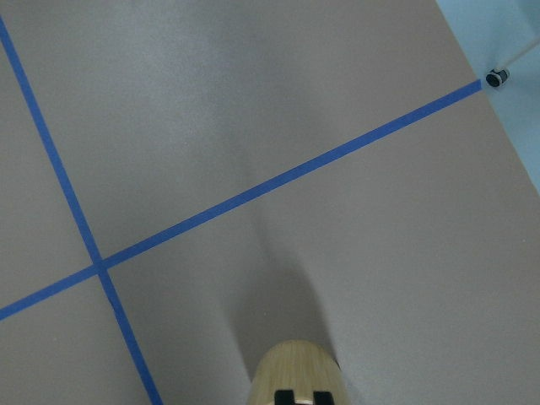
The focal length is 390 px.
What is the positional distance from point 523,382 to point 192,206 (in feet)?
1.126

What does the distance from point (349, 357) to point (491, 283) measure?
0.146m

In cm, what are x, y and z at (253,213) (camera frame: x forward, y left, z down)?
(37.4, 1.7, 1.1)

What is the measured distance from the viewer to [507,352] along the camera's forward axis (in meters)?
0.351

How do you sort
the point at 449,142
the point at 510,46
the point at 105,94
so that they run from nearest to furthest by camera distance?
the point at 449,142 < the point at 105,94 < the point at 510,46

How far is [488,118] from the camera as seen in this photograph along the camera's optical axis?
36.5 cm

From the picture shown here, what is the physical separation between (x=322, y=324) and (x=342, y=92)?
0.221m

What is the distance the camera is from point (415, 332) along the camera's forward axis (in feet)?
1.175

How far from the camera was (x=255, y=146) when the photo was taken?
0.378m

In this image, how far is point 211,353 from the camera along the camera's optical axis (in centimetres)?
36.9

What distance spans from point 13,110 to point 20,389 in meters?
0.279

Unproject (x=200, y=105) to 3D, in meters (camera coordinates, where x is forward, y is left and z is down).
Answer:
(0.385, 0.070, -0.095)

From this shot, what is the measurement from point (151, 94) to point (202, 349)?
25.3 cm

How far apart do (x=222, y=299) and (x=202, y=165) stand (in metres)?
0.131

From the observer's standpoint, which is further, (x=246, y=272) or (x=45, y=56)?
(x=45, y=56)

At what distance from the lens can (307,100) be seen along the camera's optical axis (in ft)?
1.240

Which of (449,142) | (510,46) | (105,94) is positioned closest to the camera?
(449,142)

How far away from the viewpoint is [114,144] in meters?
0.388

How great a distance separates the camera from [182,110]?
0.386 meters

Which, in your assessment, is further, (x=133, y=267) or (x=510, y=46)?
(x=510, y=46)

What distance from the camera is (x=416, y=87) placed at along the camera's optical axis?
14.63 inches

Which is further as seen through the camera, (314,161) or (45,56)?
(45,56)

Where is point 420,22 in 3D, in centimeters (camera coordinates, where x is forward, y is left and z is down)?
(37.5, -14.4, -17.2)
